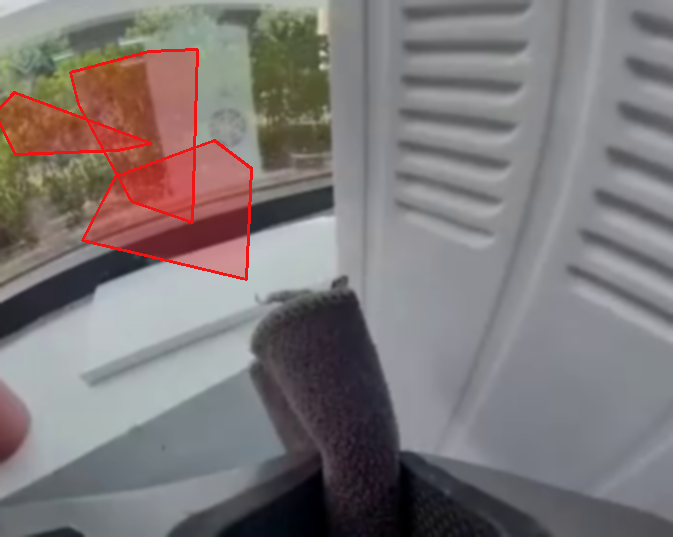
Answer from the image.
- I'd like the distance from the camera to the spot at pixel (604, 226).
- ~69 mm.
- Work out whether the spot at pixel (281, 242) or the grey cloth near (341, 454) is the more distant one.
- The spot at pixel (281, 242).
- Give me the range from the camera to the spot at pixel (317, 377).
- ~88 mm.
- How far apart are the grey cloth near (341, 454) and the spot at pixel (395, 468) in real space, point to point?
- ~19 mm.
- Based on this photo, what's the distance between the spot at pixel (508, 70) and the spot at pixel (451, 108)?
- ~25 mm.
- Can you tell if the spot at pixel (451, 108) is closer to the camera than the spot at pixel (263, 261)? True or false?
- True.
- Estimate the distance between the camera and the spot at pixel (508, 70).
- ~80 mm.
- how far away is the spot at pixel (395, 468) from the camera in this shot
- ~80 mm.
